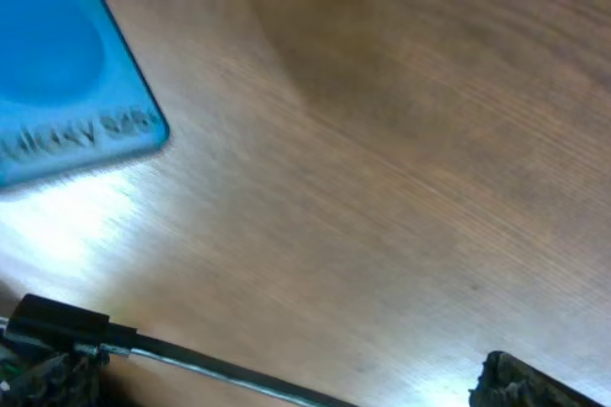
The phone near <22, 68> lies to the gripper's left.
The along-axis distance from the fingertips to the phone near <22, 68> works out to 8.1 centimetres.
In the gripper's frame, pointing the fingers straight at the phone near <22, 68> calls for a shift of 9.8 centimetres to the left and 6.2 centimetres up.
